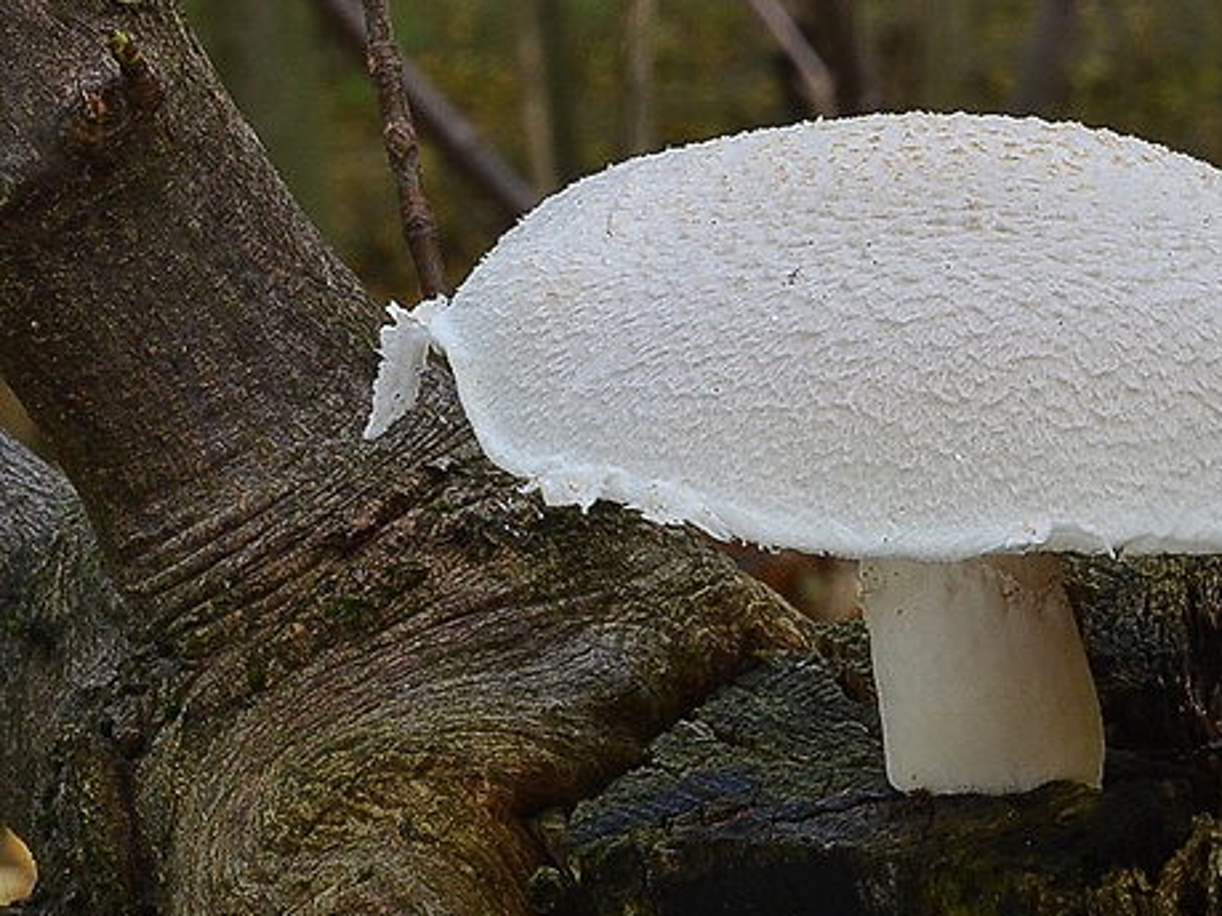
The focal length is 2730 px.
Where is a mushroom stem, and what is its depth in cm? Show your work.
Location: (981, 675)
Endpoints: (901, 560), (1052, 778)
Size in the image = sqrt((1052 - 901)**2 + (778 - 560)**2) = 265 px
Actual size ~ 2.9 cm
Depth = focal length * actual size / size in the image = 2730 * 2.9 / 265 = 29.9 cm
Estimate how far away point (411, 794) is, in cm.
30.7
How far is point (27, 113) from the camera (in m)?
0.29
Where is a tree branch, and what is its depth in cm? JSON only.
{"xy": [392, 81], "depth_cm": 34.3}
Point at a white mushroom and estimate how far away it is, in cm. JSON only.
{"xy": [951, 387], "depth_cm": 25.9}
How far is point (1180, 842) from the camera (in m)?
0.30
